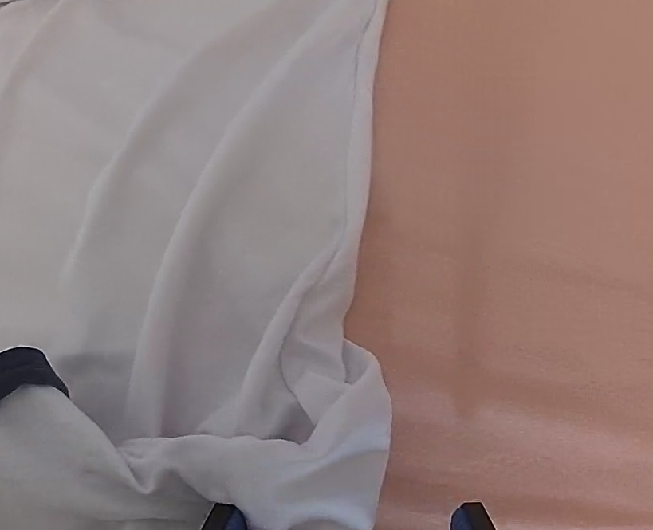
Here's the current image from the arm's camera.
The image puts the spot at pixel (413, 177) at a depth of 15.6 cm.
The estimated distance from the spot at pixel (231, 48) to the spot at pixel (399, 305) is 11.0 cm.
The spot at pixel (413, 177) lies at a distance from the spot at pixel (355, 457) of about 8.9 cm.
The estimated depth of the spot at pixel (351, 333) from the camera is 14.0 cm.
